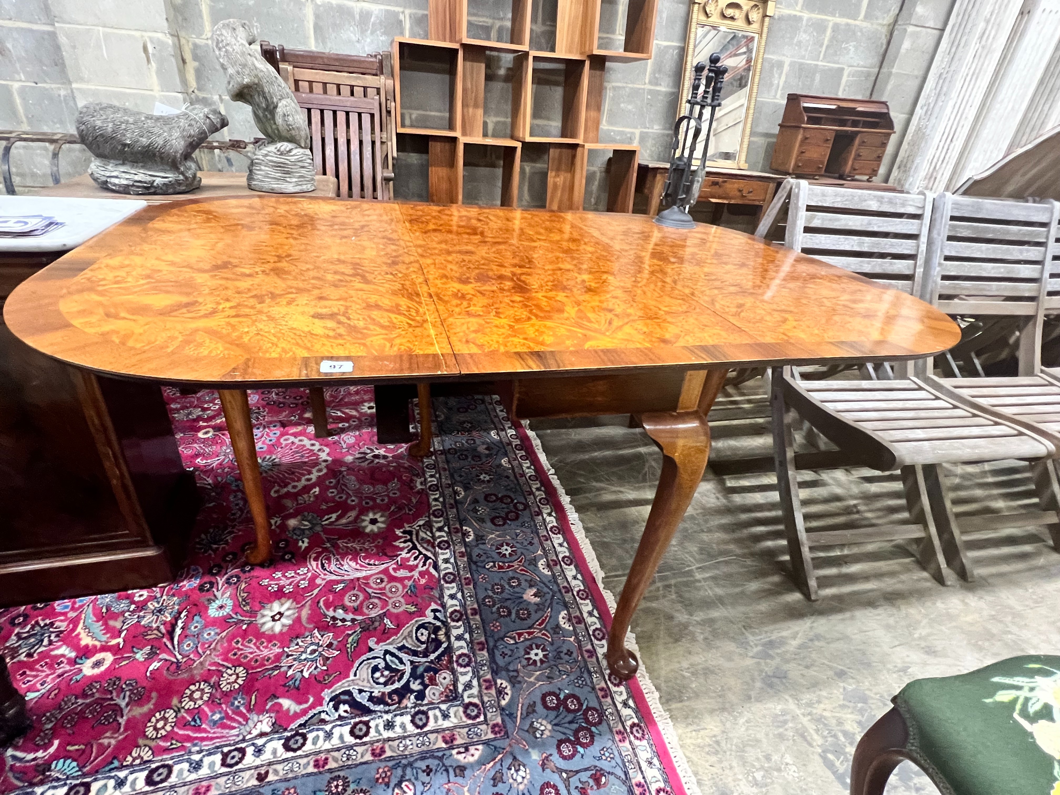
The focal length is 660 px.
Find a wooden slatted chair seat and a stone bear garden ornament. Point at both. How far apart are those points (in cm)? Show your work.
Wooden slatted chair seat: at (913, 423), depth ≈ 135.2 cm
Stone bear garden ornament: at (267, 112), depth ≈ 158.2 cm
Difference across the image ≈ 158.3 cm
Depth difference = 158.2 - 135.2 = 23.0 cm
Distance = sqrt(difference across the image^2 + depth difference^2) = sqrt(158.3^2 + 23.0^2) = 160.0 cm
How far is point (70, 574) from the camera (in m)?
1.208
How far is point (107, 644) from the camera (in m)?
1.154
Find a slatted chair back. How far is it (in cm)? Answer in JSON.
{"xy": [855, 230], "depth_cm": 152.9}
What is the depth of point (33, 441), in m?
1.109
